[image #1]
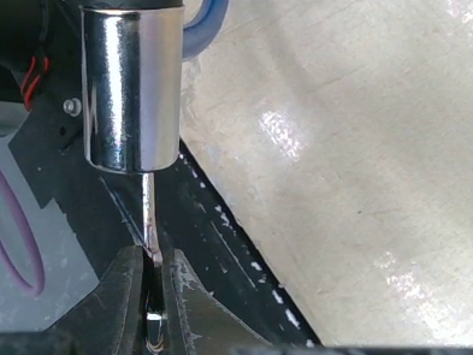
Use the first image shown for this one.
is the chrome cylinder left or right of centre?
Left.
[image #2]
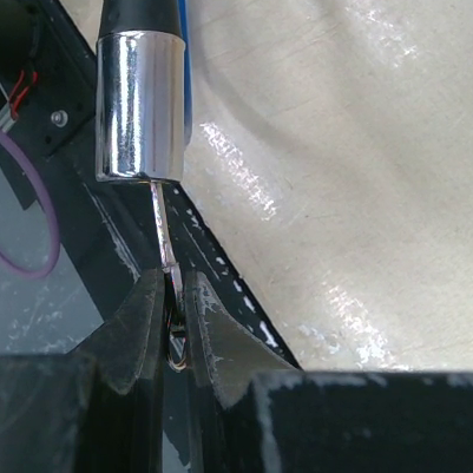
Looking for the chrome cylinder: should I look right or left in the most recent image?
Left.
